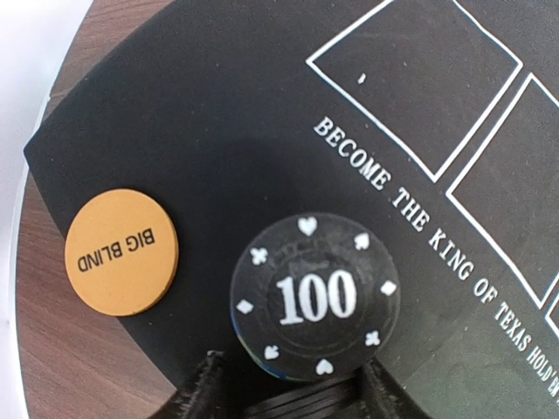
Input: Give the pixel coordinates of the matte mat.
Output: (218, 113)
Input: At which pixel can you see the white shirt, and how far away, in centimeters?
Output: not in this picture
